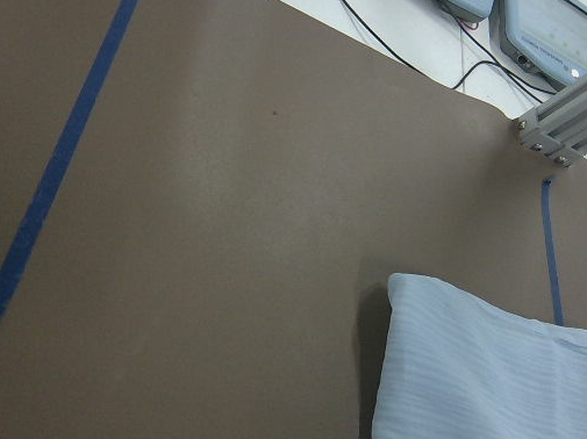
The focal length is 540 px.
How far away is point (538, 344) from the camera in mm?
420

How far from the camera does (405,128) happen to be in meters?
0.46

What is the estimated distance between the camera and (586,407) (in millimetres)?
419

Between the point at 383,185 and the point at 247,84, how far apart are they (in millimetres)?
128

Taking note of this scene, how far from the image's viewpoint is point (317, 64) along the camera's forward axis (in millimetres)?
438

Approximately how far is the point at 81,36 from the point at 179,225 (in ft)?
0.46

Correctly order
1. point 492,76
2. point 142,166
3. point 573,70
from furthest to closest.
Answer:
point 573,70 → point 492,76 → point 142,166

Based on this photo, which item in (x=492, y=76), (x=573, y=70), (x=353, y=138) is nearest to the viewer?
(x=353, y=138)

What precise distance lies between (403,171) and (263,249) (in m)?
0.15

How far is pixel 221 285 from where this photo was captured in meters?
0.32

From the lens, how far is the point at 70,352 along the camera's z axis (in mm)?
268

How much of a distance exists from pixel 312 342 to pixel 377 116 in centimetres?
20.4

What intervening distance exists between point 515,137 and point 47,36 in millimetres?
415

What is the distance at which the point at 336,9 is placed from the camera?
0.65 meters

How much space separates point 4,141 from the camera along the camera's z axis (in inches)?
11.56

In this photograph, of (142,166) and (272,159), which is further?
(272,159)

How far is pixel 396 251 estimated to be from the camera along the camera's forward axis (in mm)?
396

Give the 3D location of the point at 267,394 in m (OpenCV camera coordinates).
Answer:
(-0.014, 0.099, 0.306)

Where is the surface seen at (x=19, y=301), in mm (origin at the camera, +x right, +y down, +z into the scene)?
(-135, 40, 266)

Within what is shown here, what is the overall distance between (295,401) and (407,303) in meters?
0.09

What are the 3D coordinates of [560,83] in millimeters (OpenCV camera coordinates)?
(395, -202, 795)

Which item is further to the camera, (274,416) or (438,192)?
(438,192)

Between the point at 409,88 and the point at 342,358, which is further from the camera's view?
the point at 409,88
